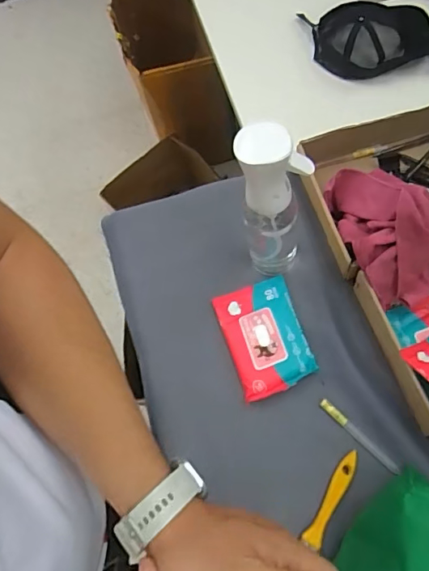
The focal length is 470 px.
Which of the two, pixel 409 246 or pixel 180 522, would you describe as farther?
pixel 409 246

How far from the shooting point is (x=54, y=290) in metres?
0.376

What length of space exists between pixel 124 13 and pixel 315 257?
1167 millimetres

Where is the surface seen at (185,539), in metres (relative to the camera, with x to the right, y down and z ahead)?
(-0.015, 0.159, 0.335)

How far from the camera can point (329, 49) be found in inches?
31.48

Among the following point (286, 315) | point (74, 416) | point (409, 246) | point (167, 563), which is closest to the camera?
point (167, 563)

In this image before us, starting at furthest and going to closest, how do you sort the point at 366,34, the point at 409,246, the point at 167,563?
the point at 366,34
the point at 409,246
the point at 167,563

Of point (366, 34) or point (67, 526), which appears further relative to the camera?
point (366, 34)

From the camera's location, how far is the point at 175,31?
1.406m

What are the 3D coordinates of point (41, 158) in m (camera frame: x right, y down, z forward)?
(-0.647, -0.491, 1.818)

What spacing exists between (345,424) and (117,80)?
159.7 centimetres

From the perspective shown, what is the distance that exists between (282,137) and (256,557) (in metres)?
0.320

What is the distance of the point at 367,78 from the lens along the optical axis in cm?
77.0

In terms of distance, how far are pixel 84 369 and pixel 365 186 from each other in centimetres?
43.0

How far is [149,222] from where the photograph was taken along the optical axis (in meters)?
0.722

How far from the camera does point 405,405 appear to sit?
593 millimetres

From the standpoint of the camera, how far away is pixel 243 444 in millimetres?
613

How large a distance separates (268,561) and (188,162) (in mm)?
1124

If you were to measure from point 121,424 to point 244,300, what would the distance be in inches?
12.61

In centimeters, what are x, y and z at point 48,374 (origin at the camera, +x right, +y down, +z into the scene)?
(-11.5, 5.9, 36.3)

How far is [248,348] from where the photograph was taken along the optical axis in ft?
2.063

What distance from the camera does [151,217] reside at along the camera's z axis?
0.723 meters

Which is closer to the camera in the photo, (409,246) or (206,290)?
(409,246)
